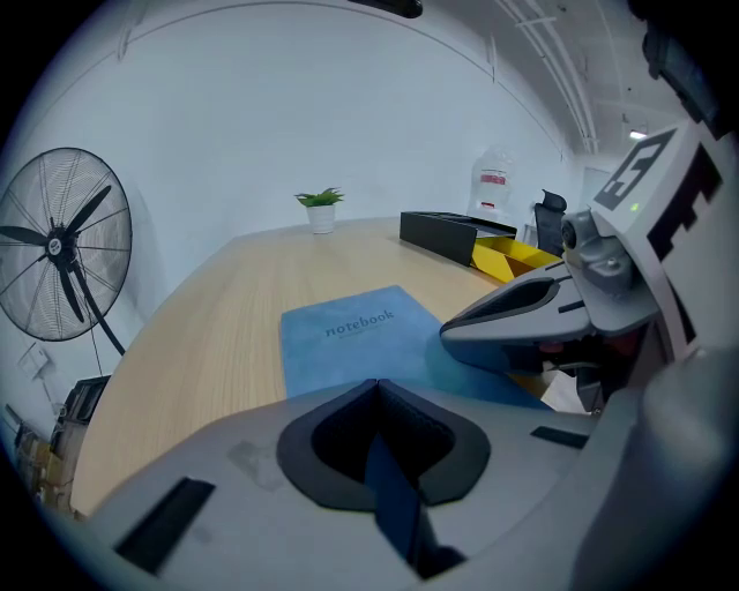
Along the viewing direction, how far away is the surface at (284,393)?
11.7 cm
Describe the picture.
A fisheye view from a gripper shows a wooden table with a blue notebook, a potted plant and a black and yellow box, with a large fan standing to the left.
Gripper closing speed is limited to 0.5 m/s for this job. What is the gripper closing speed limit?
0.5 m/s
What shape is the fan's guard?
Round
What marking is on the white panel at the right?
Black blocky marker pattern
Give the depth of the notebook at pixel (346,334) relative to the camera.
15.3 cm
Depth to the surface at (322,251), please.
41.5 cm
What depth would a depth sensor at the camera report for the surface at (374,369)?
13.1 cm
